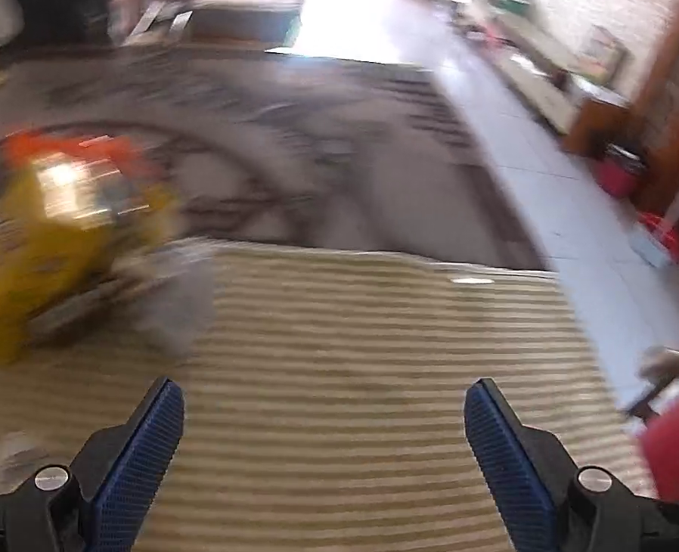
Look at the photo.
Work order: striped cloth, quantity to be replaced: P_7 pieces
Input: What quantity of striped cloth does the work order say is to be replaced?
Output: The work order says P_7 pieces are to be replaced.
Input: What's the spatial distance between the striped cloth at (364, 364) and pixel (29, 17) in meters? No need to be exact. Leave out the unit.
Output: 0.78
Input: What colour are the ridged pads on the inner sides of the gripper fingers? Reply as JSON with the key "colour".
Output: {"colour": "blue"}
Input: Of pixel (29, 17) and pixel (116, 350), which sits deeper in the scene?
Output: pixel (29, 17)
Input: Tell me how far it is between pixel (116, 350) and pixel (4, 326). Use meters. No need to be exact. Leave out the unit.
Output: 0.08
Input: What distance separates the striped cloth at (364, 364) from the camera in meters? No need to be exact. Leave out the unit.
Output: 0.31
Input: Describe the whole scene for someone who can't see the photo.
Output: Two gripper fingers reach in from the bottom of a blurry indoor view, over a striped cloth that lies against a dark patterned surface. A shiny, packet-like item sits on the left. A pale tiled floor runs along the right towards a bright area at the back, with low furniture beside the wall.
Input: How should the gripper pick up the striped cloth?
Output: Pinch it gently at an edge or a raised fold and lift slowly so that nothing resting on it gets dragged along.
